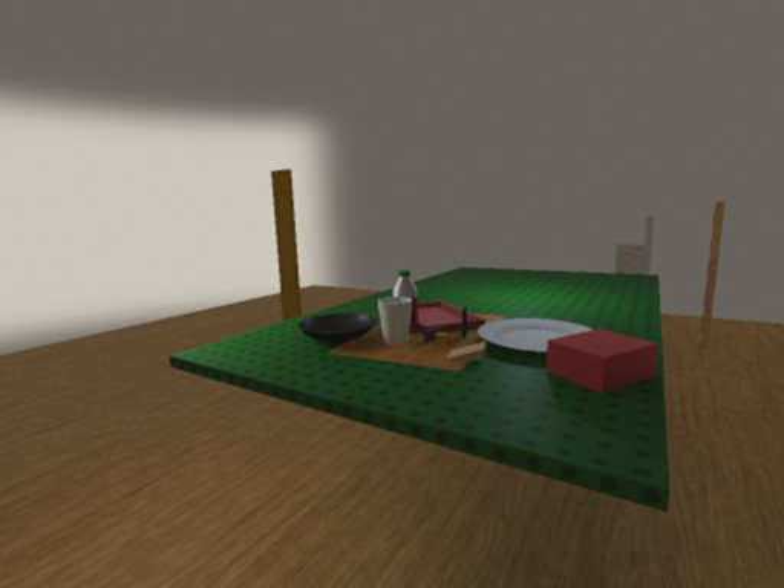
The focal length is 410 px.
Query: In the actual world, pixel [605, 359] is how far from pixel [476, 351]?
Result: 0.24m
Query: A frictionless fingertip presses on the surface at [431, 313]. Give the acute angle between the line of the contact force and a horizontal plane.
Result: 88°
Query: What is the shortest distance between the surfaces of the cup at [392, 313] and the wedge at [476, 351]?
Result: 0.11m
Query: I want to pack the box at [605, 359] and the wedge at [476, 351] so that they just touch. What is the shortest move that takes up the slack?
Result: 0.12m
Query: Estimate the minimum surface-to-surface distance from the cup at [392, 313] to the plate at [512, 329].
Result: 0.16m
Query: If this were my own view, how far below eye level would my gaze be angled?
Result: 11°
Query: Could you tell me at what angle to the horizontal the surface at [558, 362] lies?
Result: 90°
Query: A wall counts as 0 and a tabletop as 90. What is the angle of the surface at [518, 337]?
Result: 87°
